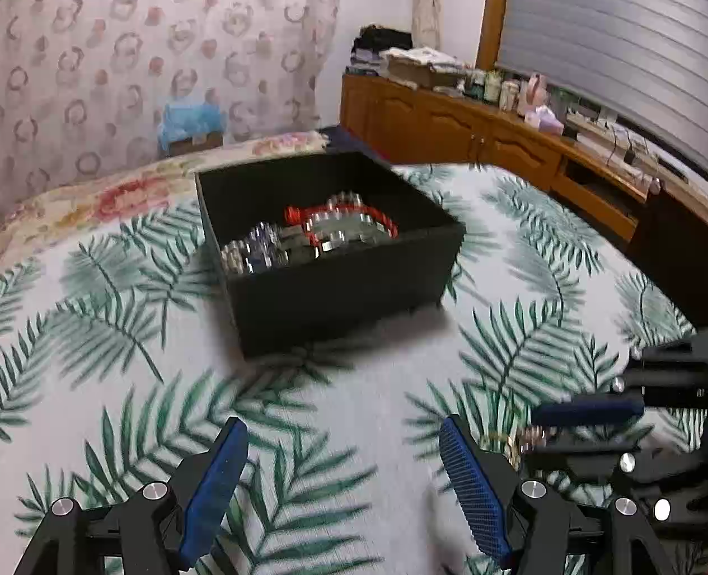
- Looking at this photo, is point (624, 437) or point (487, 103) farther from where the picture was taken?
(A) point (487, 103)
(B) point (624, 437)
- A
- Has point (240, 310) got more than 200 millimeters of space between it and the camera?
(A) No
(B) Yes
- A
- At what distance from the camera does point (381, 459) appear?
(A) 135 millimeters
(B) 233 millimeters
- A
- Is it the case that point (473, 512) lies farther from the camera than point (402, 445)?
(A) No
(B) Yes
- A
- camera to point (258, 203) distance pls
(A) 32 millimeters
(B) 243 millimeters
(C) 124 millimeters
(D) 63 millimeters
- B
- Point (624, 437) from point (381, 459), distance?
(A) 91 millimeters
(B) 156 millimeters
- B
